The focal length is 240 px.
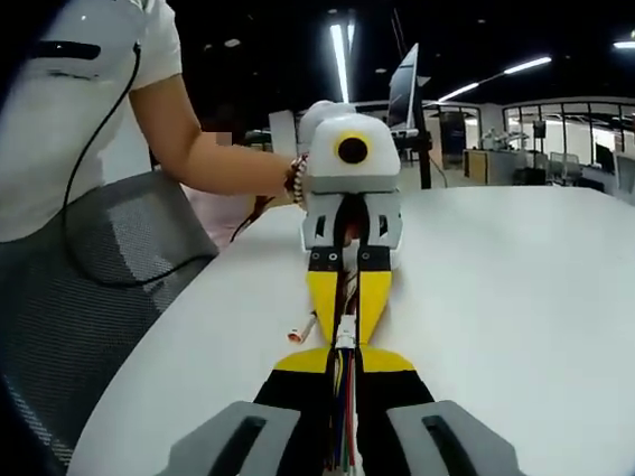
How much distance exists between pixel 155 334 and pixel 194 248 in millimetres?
173

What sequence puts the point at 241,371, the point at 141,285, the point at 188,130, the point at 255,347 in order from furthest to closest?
the point at 188,130, the point at 141,285, the point at 255,347, the point at 241,371

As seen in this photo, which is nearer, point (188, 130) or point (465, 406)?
point (465, 406)

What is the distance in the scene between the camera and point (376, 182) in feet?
0.609

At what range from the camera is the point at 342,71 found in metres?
3.676

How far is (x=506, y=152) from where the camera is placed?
10.515 ft

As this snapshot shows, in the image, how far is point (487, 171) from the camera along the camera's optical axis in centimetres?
346.6

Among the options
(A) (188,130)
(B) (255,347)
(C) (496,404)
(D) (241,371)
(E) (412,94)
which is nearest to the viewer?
(C) (496,404)

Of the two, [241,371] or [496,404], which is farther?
[241,371]

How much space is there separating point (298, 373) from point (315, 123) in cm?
18.8

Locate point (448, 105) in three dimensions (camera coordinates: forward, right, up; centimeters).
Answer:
(452.0, 313.4, 332.5)

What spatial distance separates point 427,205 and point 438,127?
5773 mm

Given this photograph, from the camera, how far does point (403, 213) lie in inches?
15.64

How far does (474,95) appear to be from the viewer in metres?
4.121

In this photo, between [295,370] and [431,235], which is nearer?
[295,370]

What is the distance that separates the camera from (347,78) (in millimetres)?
4101

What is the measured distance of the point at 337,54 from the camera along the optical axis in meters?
3.065

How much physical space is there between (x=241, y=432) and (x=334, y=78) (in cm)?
513.8

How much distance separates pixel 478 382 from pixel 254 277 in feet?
0.778

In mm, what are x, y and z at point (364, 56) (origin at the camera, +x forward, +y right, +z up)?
(3298, 754, 3303)

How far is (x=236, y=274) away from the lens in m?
0.275

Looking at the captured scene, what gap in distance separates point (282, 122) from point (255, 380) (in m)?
5.910

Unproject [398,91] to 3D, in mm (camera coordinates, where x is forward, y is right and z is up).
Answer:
(608, 241, 465)
